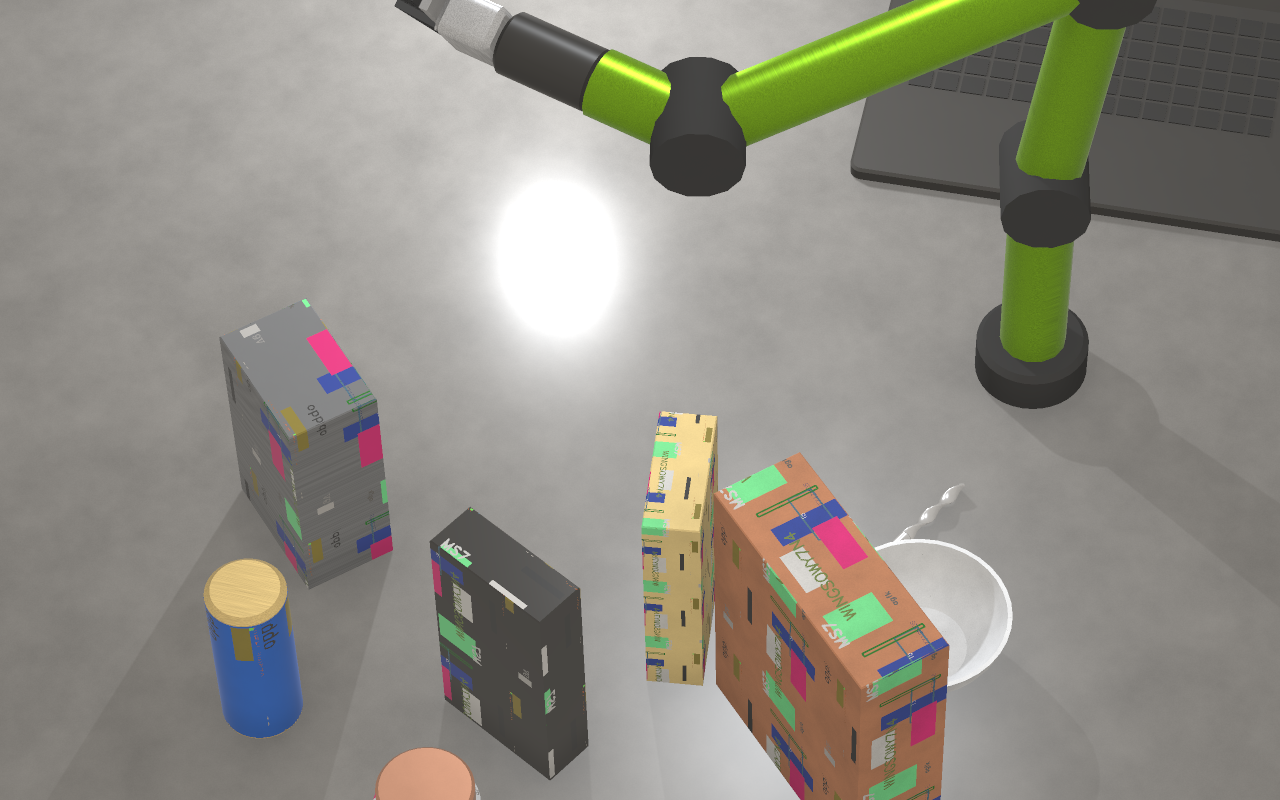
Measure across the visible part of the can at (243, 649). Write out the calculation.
Real size ≈ 5.1 cm
Endpoints: (213, 654), (294, 642)
Size in pixels = √((294 - 213)² + (654 - 642)²) = 82 px
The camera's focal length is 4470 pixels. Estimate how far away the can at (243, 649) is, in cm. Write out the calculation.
Distance from the camera = focal length × real size / size in pixels = 4470 × 5.1 / 82 = 278.0 cm
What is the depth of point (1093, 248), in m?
3.16
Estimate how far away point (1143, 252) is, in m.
3.16
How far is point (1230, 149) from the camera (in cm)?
320.1
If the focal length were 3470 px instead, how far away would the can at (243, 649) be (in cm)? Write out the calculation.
Distance from the camera = focal length × real size / size in pixels = 3470 × 5.1 / 82 = 215.8 cm
